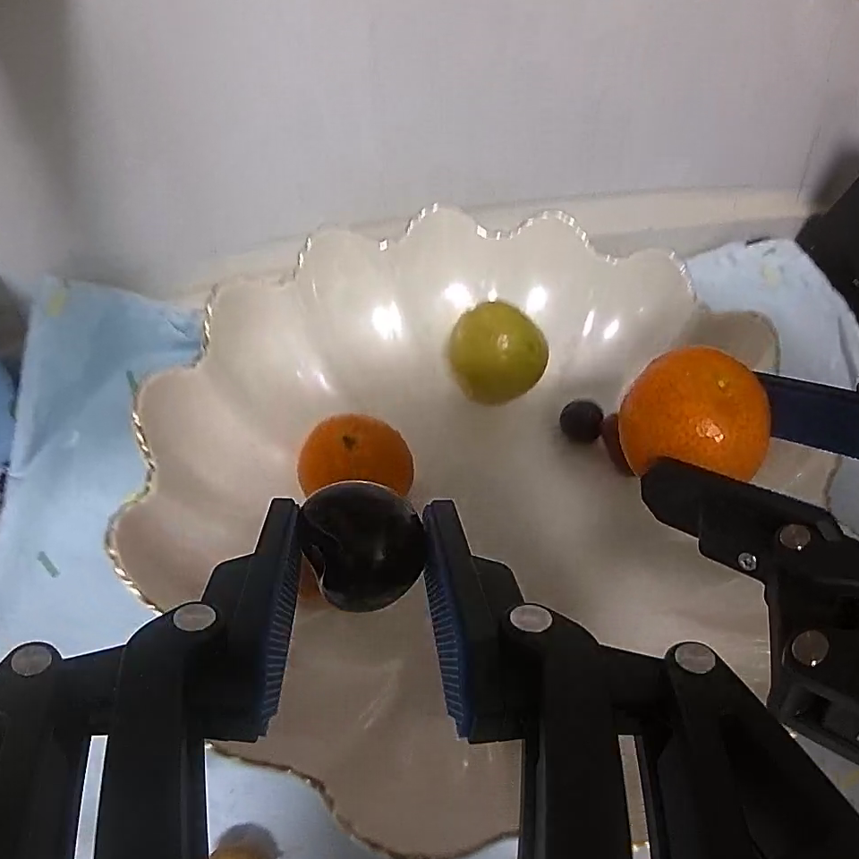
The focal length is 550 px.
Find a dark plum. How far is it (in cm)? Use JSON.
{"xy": [364, 547], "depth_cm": 10.6}
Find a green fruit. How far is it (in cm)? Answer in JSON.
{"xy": [498, 352], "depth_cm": 24.2}
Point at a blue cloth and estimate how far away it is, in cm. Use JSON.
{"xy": [73, 350], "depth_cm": 25.9}
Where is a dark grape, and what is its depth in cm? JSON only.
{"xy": [581, 420], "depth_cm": 24.4}
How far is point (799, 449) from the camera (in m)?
0.178
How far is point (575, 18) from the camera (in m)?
0.224
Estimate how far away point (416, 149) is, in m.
0.267
